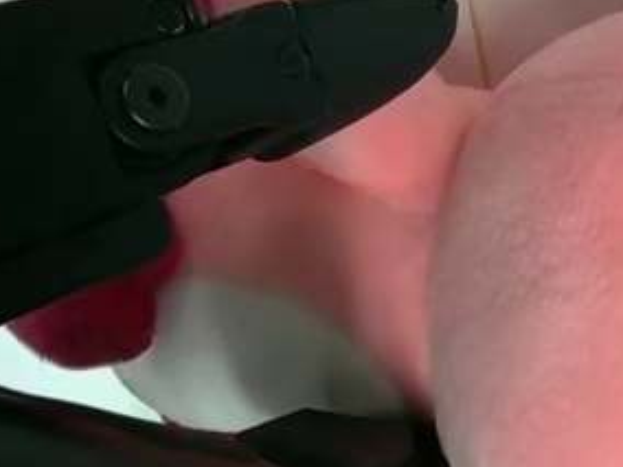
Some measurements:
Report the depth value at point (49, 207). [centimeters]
8.2cm
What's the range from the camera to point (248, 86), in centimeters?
9.3cm
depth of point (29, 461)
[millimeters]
65mm
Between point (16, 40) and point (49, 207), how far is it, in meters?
0.015m
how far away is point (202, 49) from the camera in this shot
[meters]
0.090m
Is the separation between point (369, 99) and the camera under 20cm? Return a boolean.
True
